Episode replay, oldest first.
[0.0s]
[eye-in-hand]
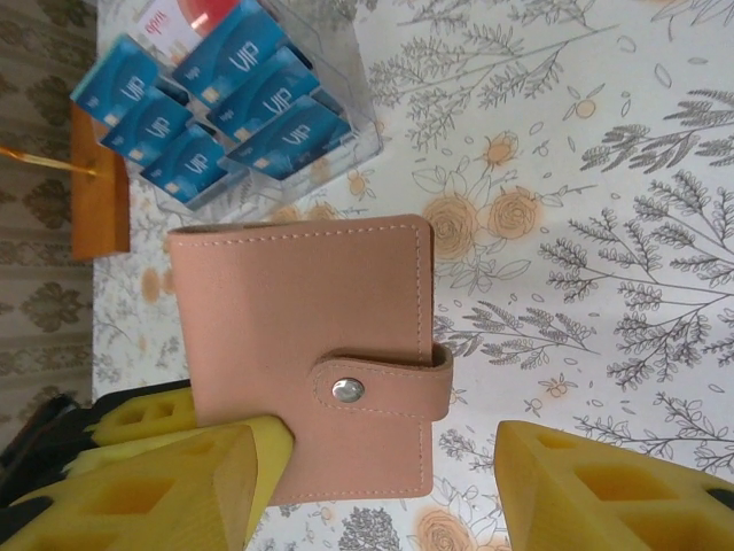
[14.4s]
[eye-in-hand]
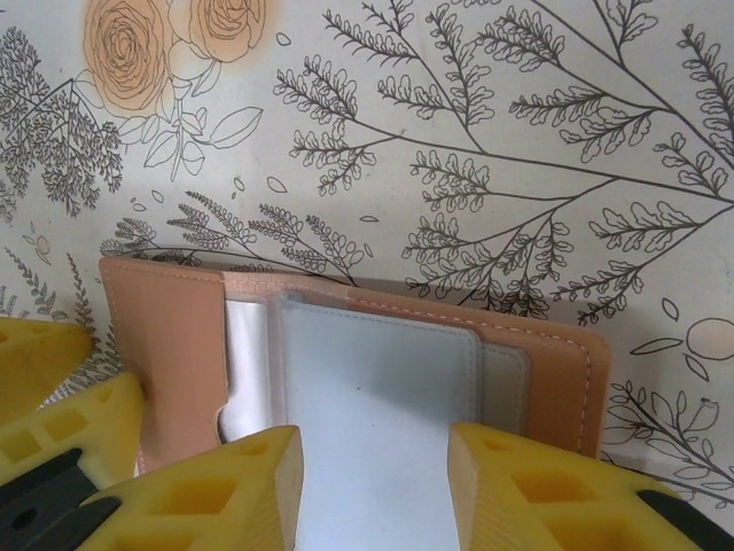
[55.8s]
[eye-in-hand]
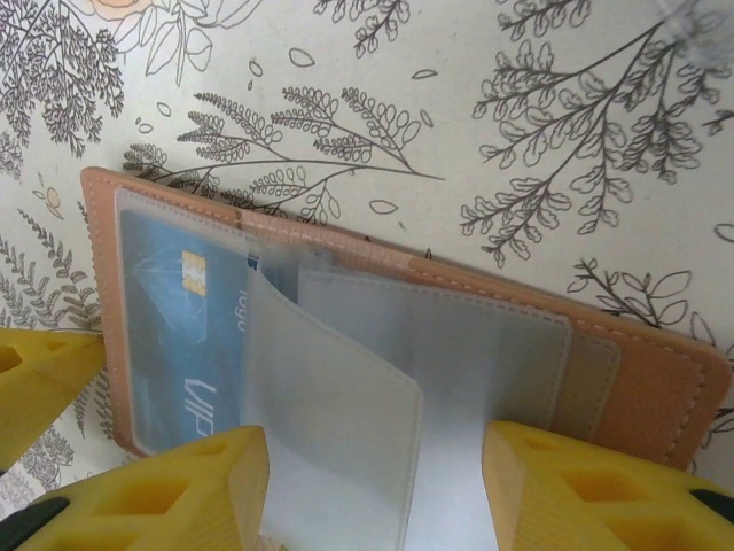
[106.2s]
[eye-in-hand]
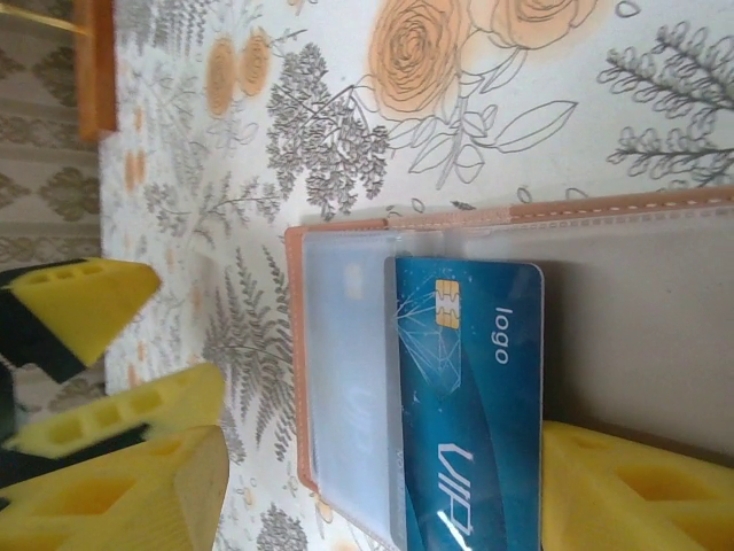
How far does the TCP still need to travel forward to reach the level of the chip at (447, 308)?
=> 0.023 meters.
